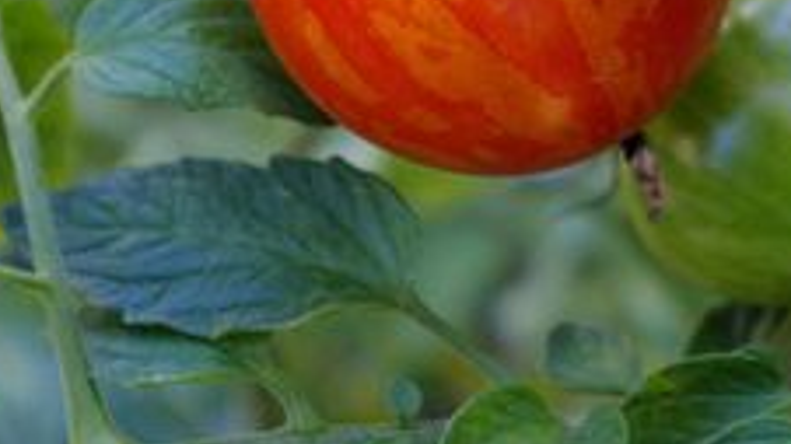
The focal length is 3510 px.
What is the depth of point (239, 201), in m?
0.39
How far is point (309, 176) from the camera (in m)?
0.39
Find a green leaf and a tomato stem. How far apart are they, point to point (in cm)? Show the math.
Green leaf: at (236, 242), depth ≈ 38.7 cm
Tomato stem: at (47, 249), depth ≈ 37.7 cm
Difference in the image plane ≈ 1.9 cm
Depth difference = 38.7 - 37.7 = 1.0 cm
Distance = √(difference in the image plane² + depth difference²) = √(1.9² + 1.0²) = 2.1 cm
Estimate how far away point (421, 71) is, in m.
0.37
